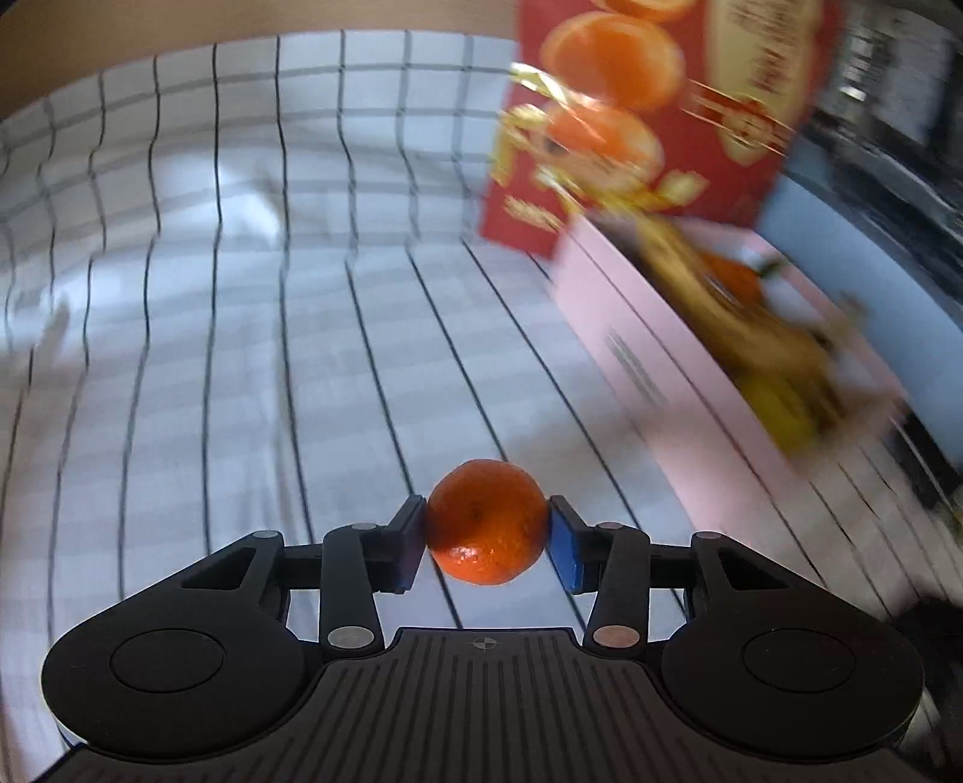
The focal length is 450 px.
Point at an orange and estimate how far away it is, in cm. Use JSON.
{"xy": [486, 520], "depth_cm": 12.3}
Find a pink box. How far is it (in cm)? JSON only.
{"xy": [723, 466], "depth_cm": 17.8}
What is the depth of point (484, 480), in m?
0.131
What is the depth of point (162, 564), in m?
0.146
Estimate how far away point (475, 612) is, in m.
0.161
